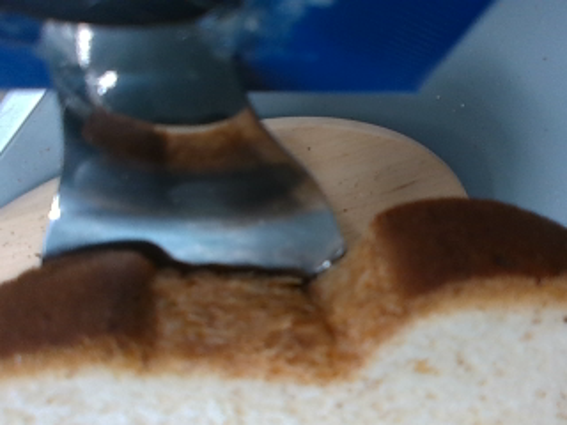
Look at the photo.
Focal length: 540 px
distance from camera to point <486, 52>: 174 mm.
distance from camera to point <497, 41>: 173 mm.
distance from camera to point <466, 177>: 194 mm.
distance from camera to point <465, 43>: 173 mm.
